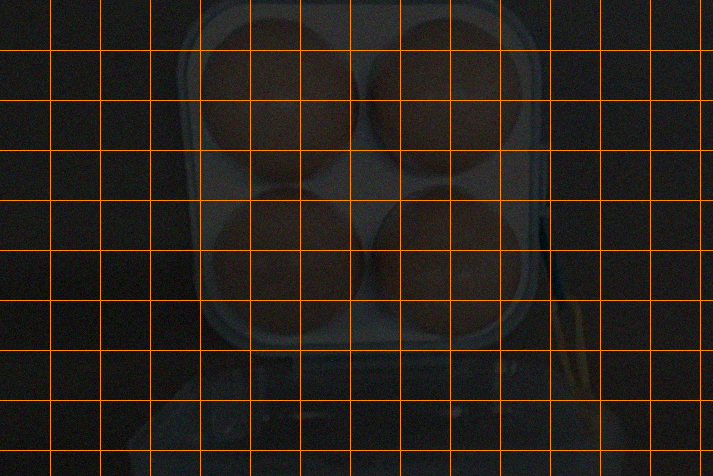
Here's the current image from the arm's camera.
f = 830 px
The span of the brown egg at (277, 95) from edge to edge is 4.3 cm.
